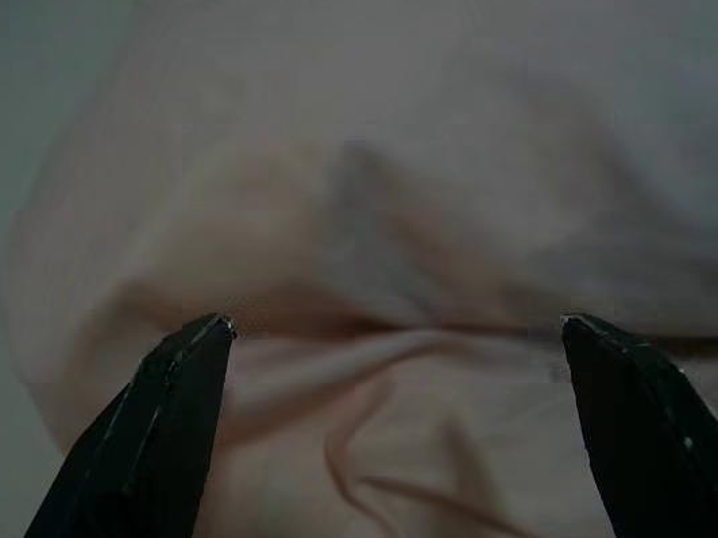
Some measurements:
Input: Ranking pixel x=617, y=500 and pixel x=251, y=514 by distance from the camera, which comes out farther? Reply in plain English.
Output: Of pixel x=617, y=500 and pixel x=251, y=514, the one with the larger depth is pixel x=251, y=514.
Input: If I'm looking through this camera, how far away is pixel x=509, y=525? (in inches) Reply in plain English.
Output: Relative to the camera, pixel x=509, y=525 sits at a depth of 6.9 inches.
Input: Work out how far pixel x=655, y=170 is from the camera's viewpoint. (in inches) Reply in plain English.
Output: The distance from the camera to pixel x=655, y=170 comes out to 5.9 inches.
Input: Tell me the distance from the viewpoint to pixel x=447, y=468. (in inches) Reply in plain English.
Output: From where the picture was taken, pixel x=447, y=468 is about 7.0 inches away.
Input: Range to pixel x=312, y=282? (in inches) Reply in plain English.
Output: Looking through the camera, pixel x=312, y=282 is about 6.2 inches away.
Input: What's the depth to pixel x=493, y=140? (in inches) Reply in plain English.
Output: The camera sees pixel x=493, y=140 at a depth of 6.0 inches.
